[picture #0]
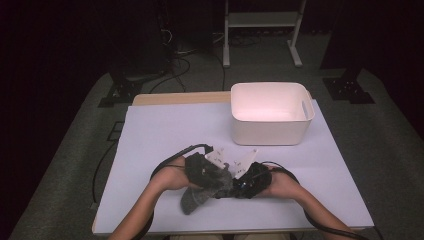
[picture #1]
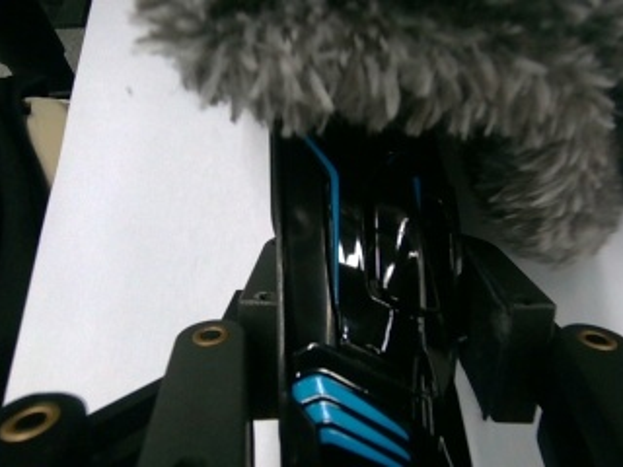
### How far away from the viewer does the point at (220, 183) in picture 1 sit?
144 mm

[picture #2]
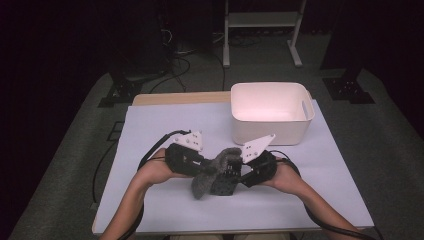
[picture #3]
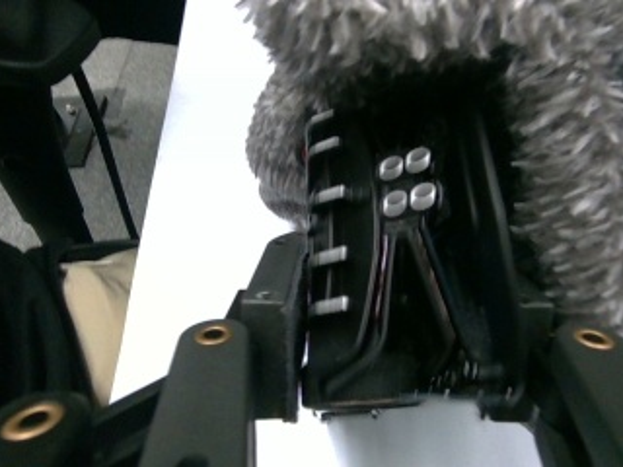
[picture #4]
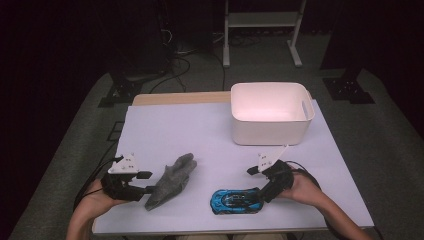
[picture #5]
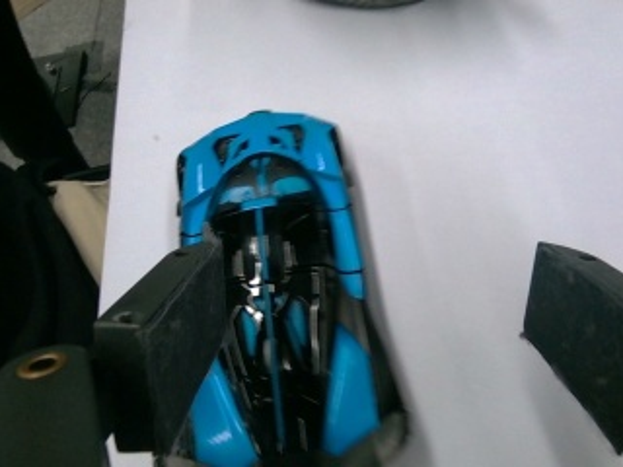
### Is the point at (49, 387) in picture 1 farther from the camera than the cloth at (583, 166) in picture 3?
yep

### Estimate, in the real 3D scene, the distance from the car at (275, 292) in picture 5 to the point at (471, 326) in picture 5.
73 mm

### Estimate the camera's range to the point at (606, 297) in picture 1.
120 mm

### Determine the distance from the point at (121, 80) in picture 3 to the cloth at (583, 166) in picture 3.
1583 mm

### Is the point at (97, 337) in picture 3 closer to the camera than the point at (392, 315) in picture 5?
nope

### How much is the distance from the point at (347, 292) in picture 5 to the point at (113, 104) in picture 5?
1263 mm

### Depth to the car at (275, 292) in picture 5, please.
135 mm

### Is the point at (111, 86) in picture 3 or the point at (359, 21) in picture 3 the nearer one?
the point at (359, 21) in picture 3

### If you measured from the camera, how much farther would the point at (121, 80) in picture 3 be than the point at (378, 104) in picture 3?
1342 mm

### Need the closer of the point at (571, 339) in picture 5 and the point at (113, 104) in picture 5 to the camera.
the point at (571, 339) in picture 5

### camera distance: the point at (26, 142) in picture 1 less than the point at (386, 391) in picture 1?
nope

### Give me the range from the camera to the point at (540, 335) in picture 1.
65 mm

